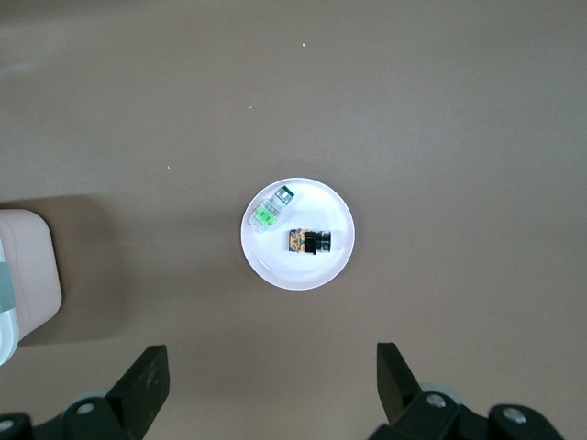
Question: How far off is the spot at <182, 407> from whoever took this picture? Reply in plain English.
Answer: Depth: 63.9 centimetres.

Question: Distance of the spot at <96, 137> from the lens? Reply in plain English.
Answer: 58.9 centimetres or so.

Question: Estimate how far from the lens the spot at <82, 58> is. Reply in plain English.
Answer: 57.5 centimetres or so.

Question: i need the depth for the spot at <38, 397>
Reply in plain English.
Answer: Roughly 64.6 centimetres from the viewpoint.

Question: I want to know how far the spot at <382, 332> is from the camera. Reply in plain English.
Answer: Somewhere near 61.1 centimetres.

